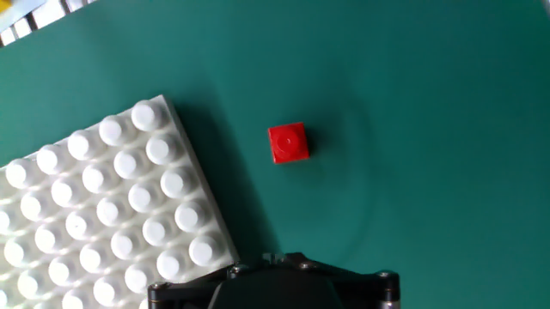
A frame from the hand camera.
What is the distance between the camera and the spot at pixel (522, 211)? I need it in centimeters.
About 35.4 cm

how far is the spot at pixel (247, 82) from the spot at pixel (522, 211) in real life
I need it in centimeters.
About 27.9 cm

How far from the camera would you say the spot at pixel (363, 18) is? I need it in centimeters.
About 36.3 cm

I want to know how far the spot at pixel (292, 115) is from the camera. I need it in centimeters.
About 36.8 cm

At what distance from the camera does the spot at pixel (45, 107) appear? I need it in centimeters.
About 38.5 cm

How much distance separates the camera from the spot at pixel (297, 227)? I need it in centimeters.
About 36.8 cm

